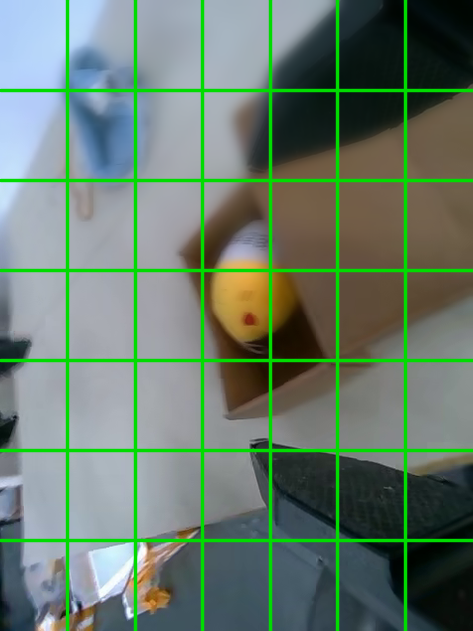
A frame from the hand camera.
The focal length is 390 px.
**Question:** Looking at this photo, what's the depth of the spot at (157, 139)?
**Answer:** about 19.4 inches

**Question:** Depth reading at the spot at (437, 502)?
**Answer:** about 2.6 inches

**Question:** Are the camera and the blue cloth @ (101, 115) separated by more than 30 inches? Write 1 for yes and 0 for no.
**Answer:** 0

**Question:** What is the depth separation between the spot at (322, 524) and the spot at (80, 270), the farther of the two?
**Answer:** about 22.2 inches

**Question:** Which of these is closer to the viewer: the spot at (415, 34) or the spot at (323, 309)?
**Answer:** the spot at (415, 34)

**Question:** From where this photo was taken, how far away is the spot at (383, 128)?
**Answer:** about 3.4 inches

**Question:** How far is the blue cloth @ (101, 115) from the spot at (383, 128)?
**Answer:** about 20.5 inches

